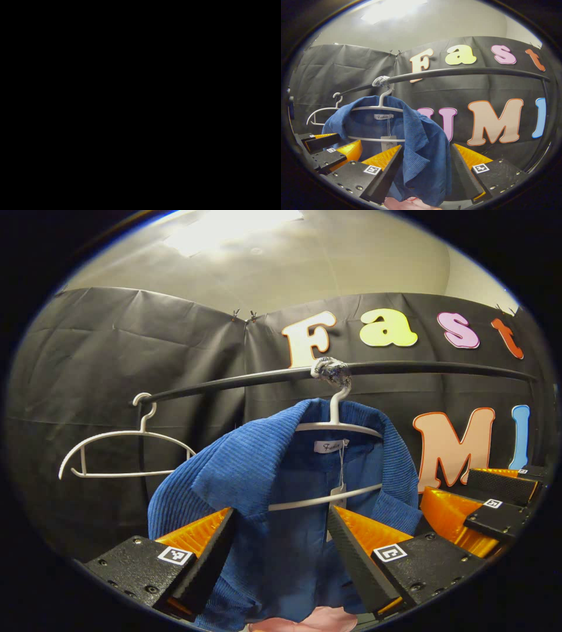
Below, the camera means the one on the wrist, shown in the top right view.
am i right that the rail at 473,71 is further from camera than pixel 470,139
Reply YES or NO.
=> NO
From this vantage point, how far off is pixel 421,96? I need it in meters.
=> The distance between the lens and pixel 421,96 is 0.692 meters.
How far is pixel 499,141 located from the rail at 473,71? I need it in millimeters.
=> Measured point to point, pixel 499,141 and the rail at 473,71 are 497 millimeters apart.
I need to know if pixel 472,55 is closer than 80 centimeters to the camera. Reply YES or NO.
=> YES
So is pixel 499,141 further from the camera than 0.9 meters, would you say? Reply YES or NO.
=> NO
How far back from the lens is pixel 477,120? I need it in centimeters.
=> The distance from the camera to pixel 477,120 is 43.8 centimeters.
